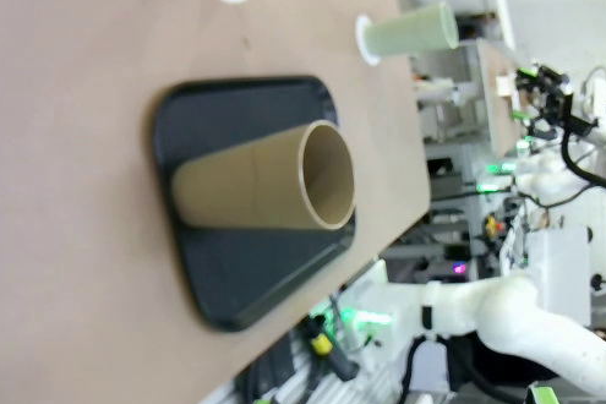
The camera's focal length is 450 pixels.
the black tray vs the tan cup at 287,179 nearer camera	tan cup
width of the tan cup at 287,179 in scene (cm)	7.2
